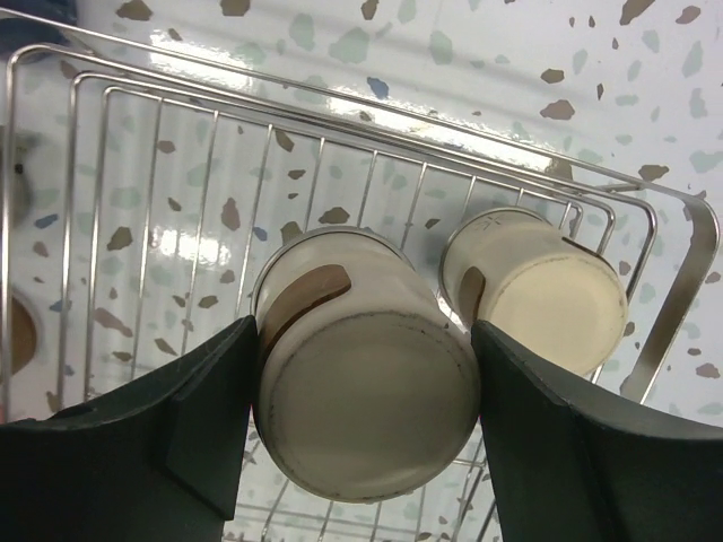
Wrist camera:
Prompt: Along the viewing direction, how far away is the dish rack @ 667,305?
Response: 199 mm

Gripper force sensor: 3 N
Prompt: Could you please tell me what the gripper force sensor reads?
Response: 3 N

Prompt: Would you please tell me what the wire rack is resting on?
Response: A speckled surface.

Prompt: What's the length of the vector from the dish rack @ 667,305 to the spot at pixel 129,210?
Response: 303 mm

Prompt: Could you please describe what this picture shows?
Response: Two dark gripper fingers are around a pale, rounded item with a brown marking, beside a smaller similar one in a metal wire rack on a speckled surface.

Prompt: From where the camera is, is the spot at pixel 603,165 the more distant one compared to the cream cup @ 373,384? Yes or no?
Response: yes

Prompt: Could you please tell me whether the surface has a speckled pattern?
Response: Yes, it does.

